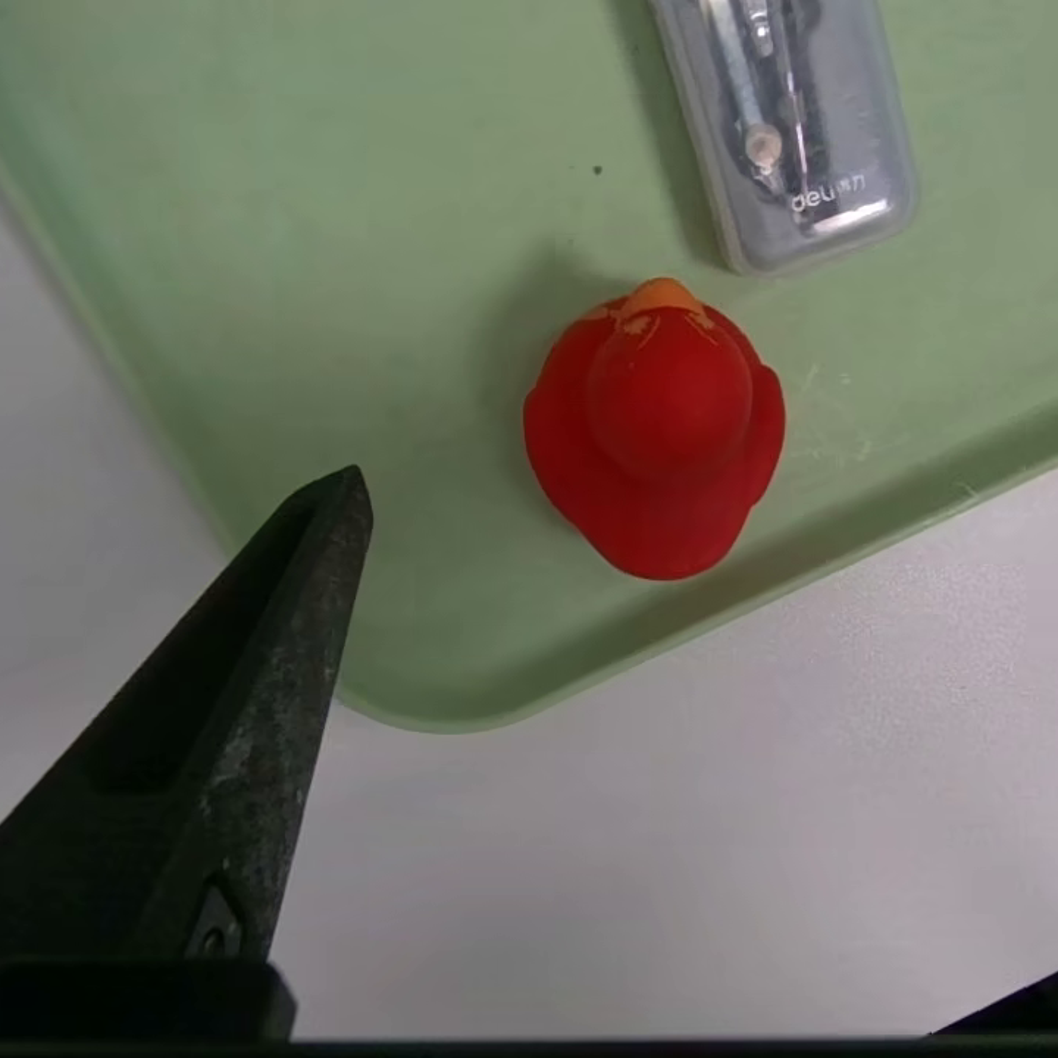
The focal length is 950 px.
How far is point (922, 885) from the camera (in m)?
0.23
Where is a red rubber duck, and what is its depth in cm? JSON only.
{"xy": [657, 426], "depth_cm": 14.6}
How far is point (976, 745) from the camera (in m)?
0.22
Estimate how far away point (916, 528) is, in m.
0.19
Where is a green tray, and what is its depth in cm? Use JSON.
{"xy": [297, 263], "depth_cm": 16.9}
